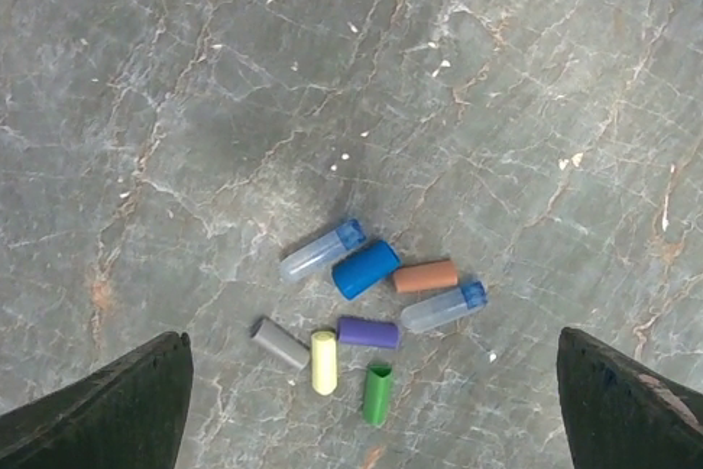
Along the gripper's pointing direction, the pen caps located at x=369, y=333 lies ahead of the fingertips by 0.090 meters.
